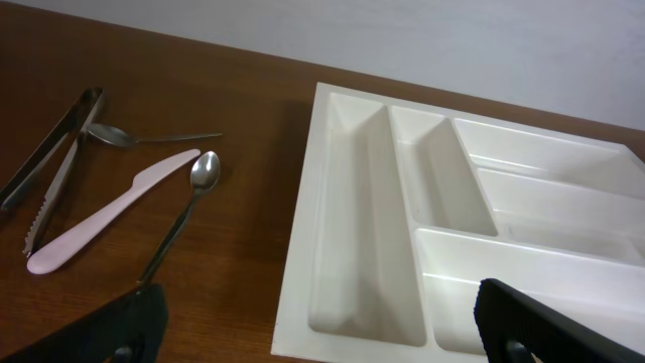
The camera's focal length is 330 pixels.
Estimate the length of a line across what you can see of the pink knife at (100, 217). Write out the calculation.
Real size ~ 16.2 cm
Edge pixels: (31, 271), (189, 150)
Size in the image = sqrt((189 - 31)**2 + (271 - 150)**2) = 199 px
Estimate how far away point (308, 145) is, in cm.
30.1
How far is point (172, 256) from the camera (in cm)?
25.4
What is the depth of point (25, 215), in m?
0.256
